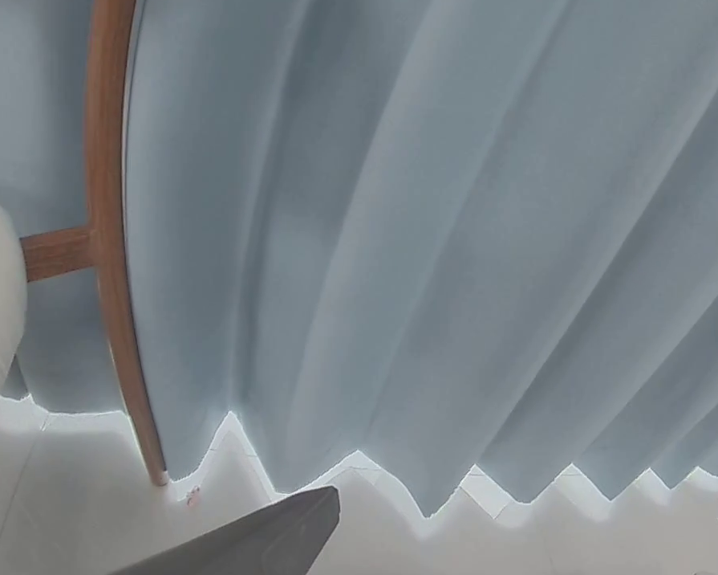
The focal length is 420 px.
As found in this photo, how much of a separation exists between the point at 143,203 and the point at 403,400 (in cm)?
38.5

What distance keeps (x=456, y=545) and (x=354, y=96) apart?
2.038 ft

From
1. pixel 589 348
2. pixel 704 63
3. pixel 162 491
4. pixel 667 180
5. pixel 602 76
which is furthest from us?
pixel 162 491

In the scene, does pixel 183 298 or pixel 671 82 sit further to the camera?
pixel 183 298

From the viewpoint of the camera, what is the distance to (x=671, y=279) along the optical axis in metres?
0.368

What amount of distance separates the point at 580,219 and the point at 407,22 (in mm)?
213

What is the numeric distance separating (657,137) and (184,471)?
681 mm

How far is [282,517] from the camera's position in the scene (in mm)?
86

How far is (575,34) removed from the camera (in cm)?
28.6

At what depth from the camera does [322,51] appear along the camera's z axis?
33.0cm

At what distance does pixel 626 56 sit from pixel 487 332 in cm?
30.1

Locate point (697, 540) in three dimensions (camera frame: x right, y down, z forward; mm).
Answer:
(657, 561, 587)

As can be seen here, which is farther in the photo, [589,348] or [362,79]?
[589,348]

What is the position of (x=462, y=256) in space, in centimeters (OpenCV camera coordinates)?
(10.6, -3.3, 42.9)

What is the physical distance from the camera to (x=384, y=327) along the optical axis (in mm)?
478

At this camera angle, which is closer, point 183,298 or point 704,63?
point 704,63

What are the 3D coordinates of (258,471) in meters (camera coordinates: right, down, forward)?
(-0.162, 0.269, 0.622)

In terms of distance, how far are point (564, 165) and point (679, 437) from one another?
53.5 centimetres

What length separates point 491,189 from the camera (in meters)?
0.385

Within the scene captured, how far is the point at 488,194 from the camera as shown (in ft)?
1.276

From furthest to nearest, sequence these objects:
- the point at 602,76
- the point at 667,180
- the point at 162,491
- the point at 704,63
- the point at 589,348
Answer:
the point at 162,491 > the point at 589,348 > the point at 667,180 > the point at 602,76 > the point at 704,63

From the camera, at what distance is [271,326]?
1.575 ft

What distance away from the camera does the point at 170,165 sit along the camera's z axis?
331mm
